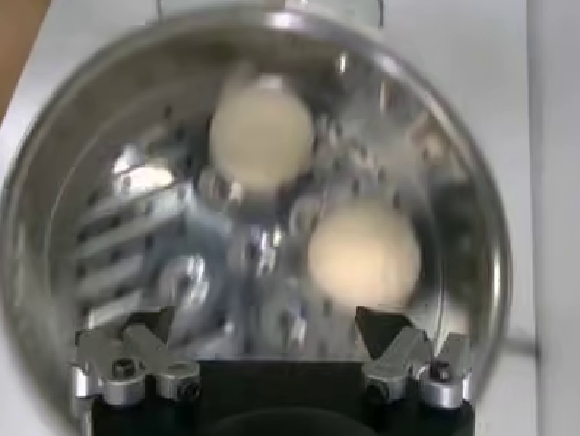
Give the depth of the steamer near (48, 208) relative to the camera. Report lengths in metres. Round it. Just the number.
0.32
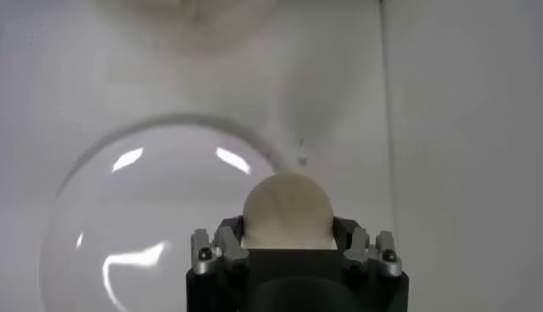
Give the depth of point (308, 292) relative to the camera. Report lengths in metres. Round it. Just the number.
0.13
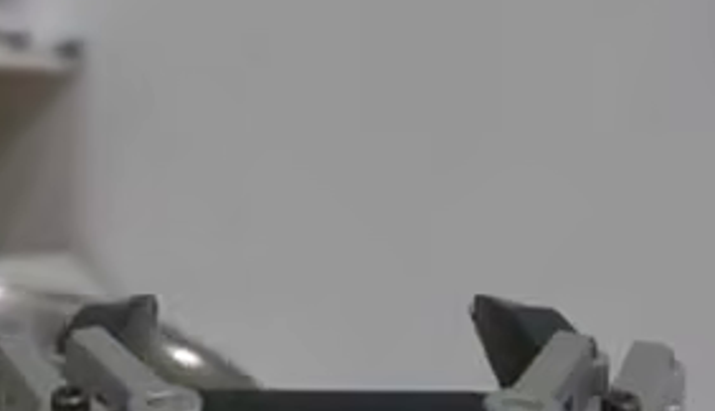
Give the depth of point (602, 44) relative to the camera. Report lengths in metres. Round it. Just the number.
0.46
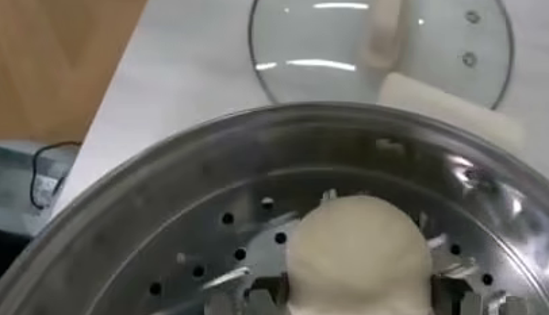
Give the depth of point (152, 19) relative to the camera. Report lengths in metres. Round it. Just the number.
0.51
